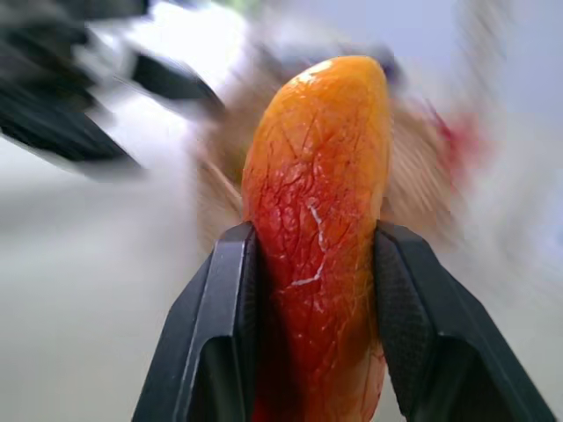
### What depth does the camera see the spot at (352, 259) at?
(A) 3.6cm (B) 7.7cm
(B)

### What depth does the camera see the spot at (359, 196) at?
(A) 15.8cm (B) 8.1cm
(B)

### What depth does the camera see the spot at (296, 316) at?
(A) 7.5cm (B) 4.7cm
(A)

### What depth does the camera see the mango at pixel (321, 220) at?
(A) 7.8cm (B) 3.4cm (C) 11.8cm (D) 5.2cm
(A)

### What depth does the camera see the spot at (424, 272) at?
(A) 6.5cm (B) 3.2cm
(A)

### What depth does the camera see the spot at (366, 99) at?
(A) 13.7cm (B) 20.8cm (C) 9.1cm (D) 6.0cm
(C)

